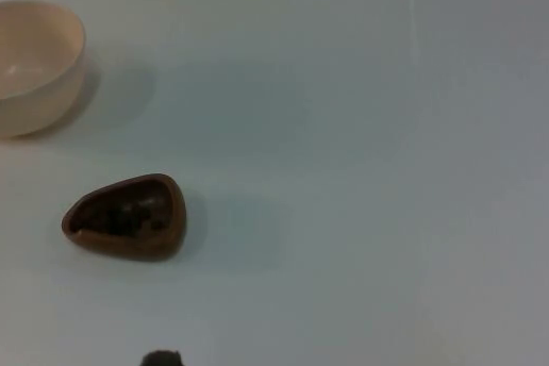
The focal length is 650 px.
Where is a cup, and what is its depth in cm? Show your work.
Location: (127, 218)
Endpoints: (62, 228), (185, 213)
Apparent size = sqrt((185 - 62)**2 + (228 - 213)**2) = 124 px
True size ~ 9.4 cm
Depth = focal length * true size / apparent size = 650 * 9.4 / 124 = 49.3 cm
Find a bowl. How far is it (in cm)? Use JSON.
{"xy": [3, 67], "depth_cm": 62.6}
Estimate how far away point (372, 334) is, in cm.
43.1
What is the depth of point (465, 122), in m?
0.555
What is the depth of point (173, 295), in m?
0.465
